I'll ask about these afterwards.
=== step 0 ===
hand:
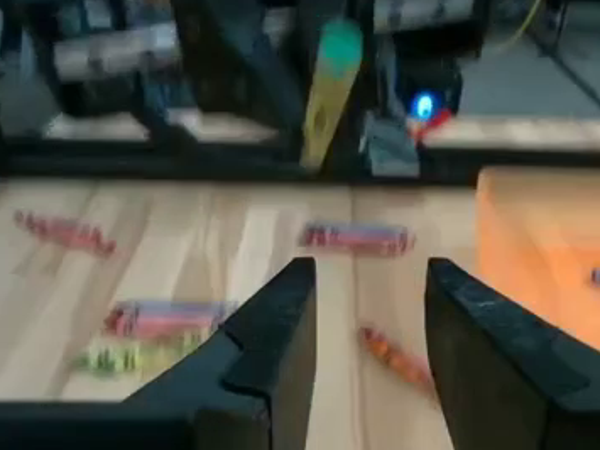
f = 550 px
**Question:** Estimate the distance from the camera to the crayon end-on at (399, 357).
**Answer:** About 14.5 inches

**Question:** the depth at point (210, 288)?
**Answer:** About 17.1 inches

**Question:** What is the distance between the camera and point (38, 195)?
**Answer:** About 21.8 inches

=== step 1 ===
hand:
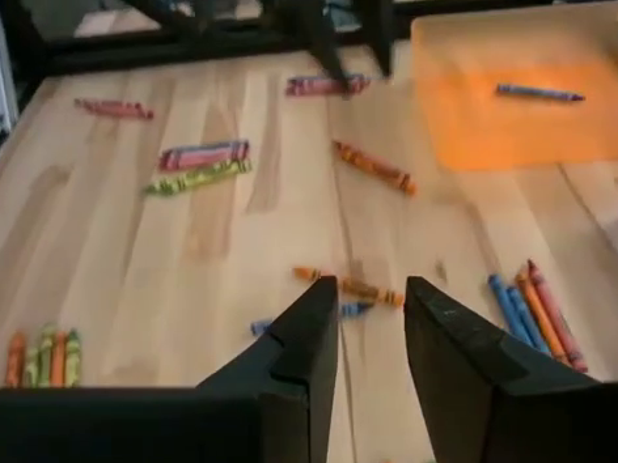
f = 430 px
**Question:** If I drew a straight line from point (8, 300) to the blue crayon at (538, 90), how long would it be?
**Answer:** About 21.4 inches

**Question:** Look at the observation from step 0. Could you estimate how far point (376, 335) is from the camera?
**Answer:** About 15.2 inches

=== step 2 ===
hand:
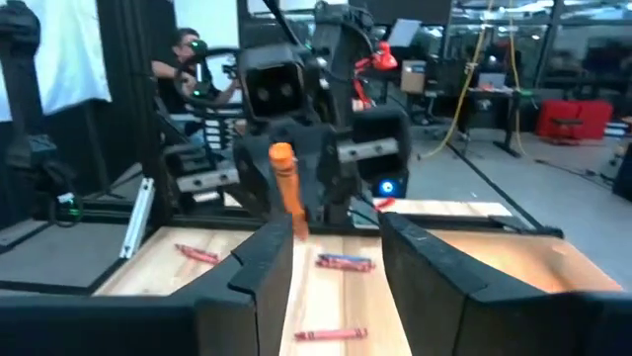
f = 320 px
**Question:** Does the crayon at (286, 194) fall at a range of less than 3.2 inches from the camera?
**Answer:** Nope

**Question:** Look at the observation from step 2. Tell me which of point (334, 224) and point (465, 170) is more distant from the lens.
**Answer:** Point (465, 170)

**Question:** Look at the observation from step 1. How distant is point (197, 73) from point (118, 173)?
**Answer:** About 7.4 inches

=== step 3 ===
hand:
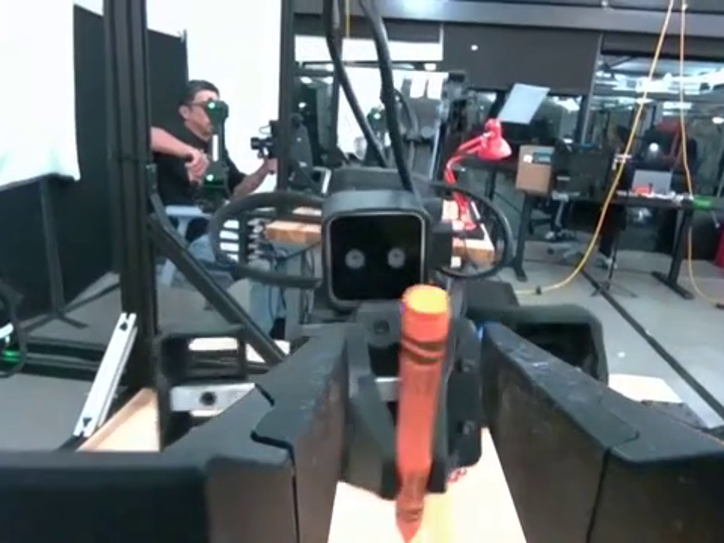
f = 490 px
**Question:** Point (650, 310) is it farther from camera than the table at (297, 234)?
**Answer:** Yep

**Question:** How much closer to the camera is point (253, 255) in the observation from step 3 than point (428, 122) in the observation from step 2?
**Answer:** 97.7 inches

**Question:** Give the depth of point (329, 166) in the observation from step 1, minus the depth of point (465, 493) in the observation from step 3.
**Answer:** -3.3 inches

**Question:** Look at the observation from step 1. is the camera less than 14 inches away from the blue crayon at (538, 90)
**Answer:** Nope

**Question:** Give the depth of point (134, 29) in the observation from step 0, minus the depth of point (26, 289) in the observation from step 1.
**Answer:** -6.0 inches

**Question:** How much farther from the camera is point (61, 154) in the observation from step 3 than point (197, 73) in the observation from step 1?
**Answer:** 86.2 inches

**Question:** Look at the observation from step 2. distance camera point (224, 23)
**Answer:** About 139.5 inches

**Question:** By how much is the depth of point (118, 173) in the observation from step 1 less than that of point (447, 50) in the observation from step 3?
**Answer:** 162.6 inches

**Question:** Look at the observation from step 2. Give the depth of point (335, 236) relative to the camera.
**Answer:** About 24.9 inches

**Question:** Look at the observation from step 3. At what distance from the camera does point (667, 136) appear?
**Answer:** About 178.7 inches

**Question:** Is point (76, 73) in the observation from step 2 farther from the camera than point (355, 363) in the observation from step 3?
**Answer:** Yep

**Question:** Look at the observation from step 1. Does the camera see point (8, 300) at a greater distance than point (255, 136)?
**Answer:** Nope

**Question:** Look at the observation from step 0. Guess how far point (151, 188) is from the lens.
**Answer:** About 22.2 inches

